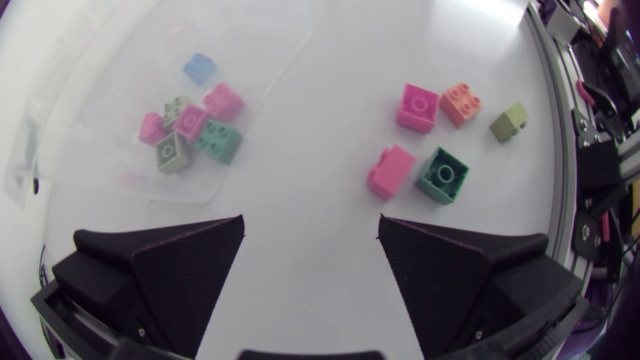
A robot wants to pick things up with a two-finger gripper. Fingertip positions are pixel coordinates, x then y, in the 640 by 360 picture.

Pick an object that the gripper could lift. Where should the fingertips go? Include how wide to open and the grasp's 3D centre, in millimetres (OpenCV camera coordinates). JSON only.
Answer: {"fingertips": [[386, 103], [443, 123]], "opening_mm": 55, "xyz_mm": [92, -44, 181]}

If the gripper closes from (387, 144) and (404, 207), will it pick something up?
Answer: Yes

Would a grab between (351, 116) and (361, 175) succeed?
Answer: No

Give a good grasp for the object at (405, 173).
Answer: [[364, 165], [410, 186]]

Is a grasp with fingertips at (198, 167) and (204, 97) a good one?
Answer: Yes

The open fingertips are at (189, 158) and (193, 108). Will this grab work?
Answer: No

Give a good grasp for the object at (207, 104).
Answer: [[189, 171], [193, 98]]

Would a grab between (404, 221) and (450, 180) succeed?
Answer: No

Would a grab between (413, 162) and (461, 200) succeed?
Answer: No

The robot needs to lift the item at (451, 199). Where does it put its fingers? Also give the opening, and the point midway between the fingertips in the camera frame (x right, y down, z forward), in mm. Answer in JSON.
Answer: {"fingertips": [[437, 225], [442, 135]], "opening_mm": 76, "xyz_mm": [105, 12, 161]}

